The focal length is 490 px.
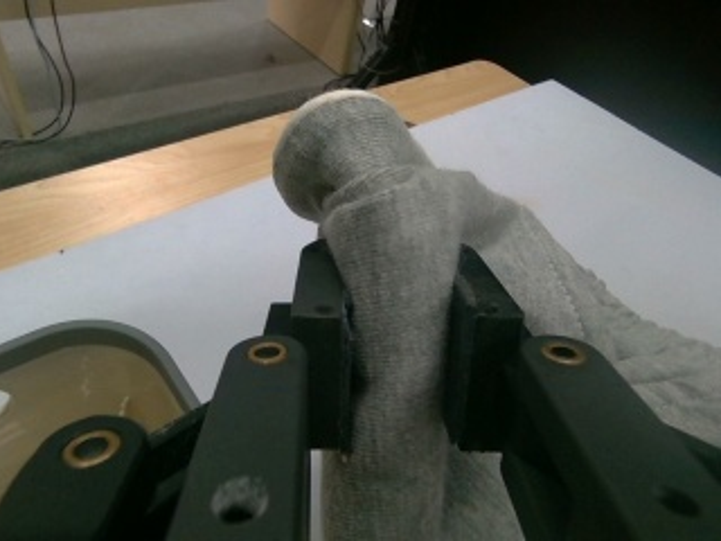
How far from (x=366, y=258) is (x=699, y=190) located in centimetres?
56.1

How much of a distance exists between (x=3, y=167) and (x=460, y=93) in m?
1.347

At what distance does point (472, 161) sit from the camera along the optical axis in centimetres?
47.9

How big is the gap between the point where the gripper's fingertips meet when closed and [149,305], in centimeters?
23.4

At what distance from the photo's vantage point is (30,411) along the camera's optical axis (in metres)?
0.196

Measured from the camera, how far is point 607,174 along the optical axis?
507 millimetres

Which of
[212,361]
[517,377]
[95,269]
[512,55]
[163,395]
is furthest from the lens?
[512,55]

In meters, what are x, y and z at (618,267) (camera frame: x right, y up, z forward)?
(0.212, 0.003, 0.414)

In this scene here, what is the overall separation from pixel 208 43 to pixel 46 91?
687 mm

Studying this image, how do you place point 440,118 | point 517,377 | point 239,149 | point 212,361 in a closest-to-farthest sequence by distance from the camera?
point 517,377 < point 212,361 < point 239,149 < point 440,118

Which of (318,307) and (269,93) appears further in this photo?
(269,93)

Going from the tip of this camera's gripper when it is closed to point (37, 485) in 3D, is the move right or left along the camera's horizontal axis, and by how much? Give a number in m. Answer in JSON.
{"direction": "left", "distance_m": 0.039}

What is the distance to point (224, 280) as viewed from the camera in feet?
1.070

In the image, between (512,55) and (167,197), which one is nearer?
(167,197)

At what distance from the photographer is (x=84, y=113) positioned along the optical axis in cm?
155.6

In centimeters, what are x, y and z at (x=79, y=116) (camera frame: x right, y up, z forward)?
(-91.7, 50.5, 154.1)

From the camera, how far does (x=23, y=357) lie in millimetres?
178

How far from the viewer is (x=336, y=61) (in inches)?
78.74

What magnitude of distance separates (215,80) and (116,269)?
67.70 inches

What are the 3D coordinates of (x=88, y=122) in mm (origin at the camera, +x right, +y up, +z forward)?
(-878, 477, 1526)

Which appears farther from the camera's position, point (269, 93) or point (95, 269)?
point (269, 93)

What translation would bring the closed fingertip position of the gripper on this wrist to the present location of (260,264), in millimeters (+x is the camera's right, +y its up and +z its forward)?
(-75, 6, 229)

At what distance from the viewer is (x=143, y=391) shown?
0.202 metres

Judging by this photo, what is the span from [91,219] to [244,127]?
0.594 feet

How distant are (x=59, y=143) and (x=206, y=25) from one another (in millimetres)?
982

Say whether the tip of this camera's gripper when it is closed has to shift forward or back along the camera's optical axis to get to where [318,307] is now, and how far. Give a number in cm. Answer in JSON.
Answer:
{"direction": "back", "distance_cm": 3.1}

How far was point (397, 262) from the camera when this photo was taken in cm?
8.5
